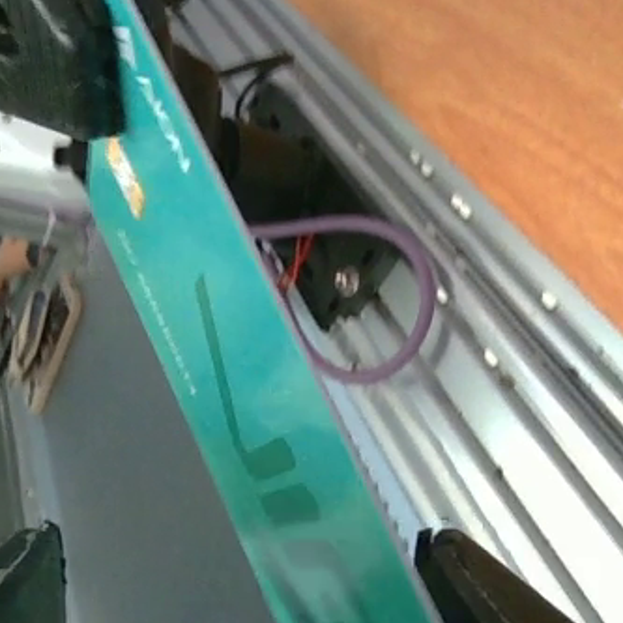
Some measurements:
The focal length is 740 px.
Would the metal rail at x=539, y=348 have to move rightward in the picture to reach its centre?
No
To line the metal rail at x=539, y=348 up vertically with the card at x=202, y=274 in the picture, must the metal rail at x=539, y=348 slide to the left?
Yes
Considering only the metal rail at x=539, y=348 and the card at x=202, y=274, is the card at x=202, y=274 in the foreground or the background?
The foreground
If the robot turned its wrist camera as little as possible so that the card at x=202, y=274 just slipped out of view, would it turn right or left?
Right
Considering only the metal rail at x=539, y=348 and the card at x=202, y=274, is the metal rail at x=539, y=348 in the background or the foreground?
The background
